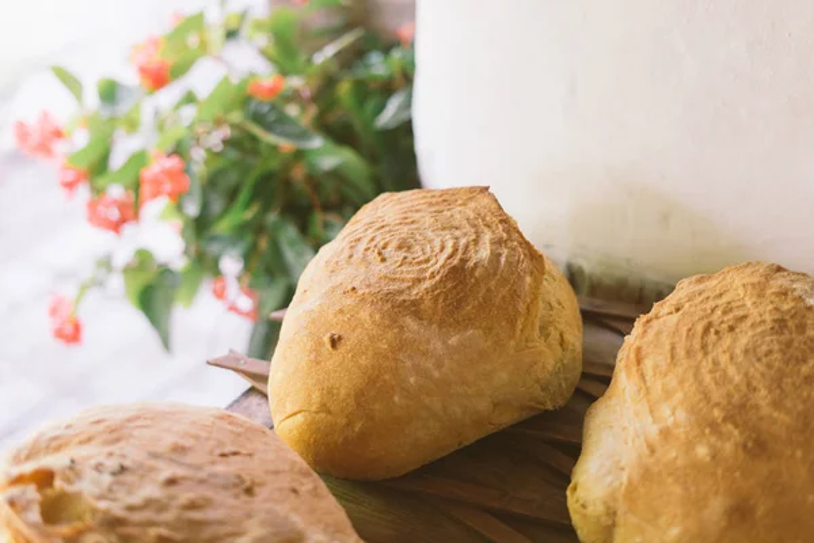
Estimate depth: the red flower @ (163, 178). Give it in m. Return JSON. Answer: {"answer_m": 1.097}
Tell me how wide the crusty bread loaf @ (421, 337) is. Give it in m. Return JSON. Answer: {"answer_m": 0.193}
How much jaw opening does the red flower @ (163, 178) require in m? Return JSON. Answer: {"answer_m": 0.045}
